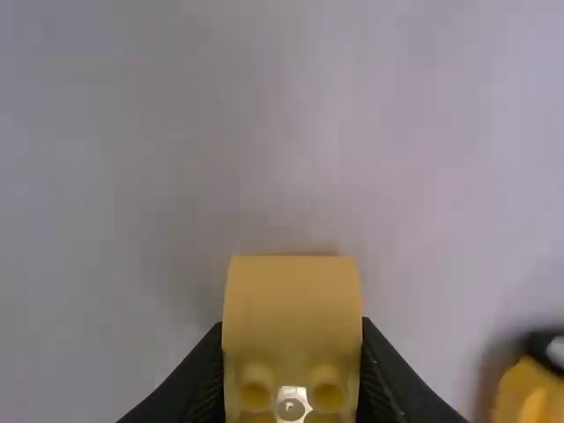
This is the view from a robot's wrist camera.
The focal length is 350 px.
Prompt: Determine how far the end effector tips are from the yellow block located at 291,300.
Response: Approx. 2.2cm

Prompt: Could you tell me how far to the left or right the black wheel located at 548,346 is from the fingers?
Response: 9.0cm right

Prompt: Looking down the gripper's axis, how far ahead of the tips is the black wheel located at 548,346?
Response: Approx. 1.6cm

